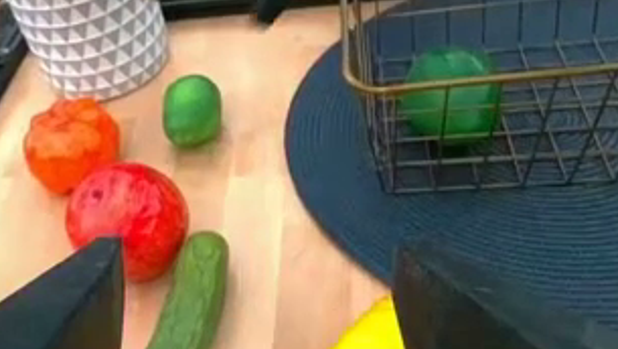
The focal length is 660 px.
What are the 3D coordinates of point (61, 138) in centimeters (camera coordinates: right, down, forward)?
(-19.1, -2.7, 48.6)

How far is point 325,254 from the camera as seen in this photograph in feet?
1.484

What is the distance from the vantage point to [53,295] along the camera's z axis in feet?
0.259

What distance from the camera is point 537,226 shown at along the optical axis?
45.1 cm

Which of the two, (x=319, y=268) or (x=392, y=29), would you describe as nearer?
(x=319, y=268)

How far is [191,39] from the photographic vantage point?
2.146ft

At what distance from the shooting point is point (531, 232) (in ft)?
1.474

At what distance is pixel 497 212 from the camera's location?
46.2 cm

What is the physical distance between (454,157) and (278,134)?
0.451 feet

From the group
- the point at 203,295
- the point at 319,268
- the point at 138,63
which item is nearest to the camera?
the point at 203,295

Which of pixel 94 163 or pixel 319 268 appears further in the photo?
pixel 94 163

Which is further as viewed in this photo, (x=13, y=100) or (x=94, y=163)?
(x=13, y=100)

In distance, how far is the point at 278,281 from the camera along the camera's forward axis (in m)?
0.440

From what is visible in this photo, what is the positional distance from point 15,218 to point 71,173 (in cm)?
6.6

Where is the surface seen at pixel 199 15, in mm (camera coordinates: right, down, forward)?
(-115, -167, 678)

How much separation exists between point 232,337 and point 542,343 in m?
0.357

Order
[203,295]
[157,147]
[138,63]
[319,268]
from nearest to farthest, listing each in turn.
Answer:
1. [203,295]
2. [319,268]
3. [157,147]
4. [138,63]

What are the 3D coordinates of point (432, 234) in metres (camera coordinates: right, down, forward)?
(0.079, 0.039, 0.454)

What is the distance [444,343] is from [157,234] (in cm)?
34.4

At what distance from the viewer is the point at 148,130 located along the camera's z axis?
56.3 centimetres

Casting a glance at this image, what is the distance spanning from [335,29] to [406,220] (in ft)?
0.812

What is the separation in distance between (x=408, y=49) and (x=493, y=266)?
0.774 feet

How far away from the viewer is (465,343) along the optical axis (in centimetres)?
8.8
